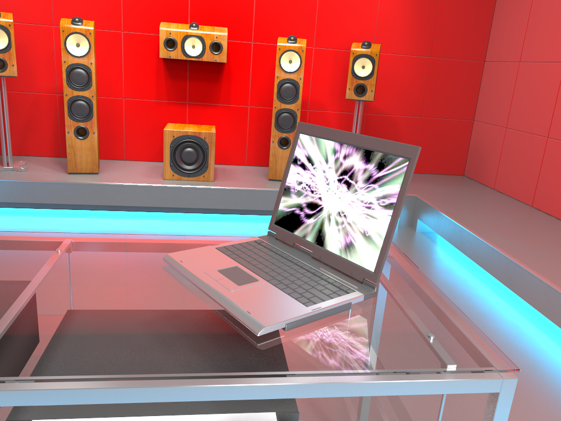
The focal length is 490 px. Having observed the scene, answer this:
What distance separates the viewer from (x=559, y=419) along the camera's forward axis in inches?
65.9

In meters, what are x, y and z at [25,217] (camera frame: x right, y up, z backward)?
(-1.70, -0.05, -3.23)

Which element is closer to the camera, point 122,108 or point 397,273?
point 397,273

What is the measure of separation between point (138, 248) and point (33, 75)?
10.8ft

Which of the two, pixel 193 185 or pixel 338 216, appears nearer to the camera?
pixel 338 216

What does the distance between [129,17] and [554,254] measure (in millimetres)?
3297

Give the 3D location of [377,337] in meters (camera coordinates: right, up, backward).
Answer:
(0.16, -0.20, -0.78)

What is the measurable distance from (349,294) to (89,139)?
298 cm

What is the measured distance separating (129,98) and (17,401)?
11.6 feet

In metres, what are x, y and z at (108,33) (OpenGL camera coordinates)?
(-1.31, 1.35, -3.71)

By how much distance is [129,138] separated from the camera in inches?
156

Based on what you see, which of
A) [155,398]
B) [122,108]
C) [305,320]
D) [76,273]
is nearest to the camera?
[155,398]

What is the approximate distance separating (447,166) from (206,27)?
2414mm

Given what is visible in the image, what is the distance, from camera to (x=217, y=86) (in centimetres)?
393

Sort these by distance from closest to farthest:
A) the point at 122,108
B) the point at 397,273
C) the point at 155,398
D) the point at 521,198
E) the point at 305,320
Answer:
the point at 155,398, the point at 305,320, the point at 397,273, the point at 521,198, the point at 122,108

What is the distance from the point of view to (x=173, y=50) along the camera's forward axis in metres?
3.59

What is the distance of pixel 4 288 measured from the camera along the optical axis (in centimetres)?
84

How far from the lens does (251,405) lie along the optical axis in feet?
2.55

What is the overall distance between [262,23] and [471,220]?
7.16 ft

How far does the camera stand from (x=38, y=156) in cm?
390

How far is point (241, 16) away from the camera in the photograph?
3800 mm

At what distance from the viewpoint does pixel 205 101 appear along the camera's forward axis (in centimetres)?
395
